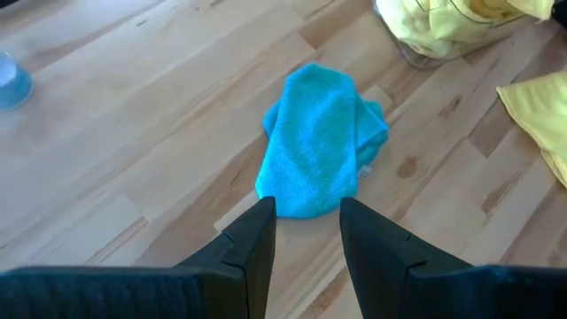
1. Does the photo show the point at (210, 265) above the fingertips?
No
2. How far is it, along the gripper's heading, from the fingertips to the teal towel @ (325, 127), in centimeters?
23.2 centimeters
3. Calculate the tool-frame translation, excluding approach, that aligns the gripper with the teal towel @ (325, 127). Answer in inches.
Right 1.4 inches and down 0.8 inches
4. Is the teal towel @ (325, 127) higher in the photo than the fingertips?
Yes
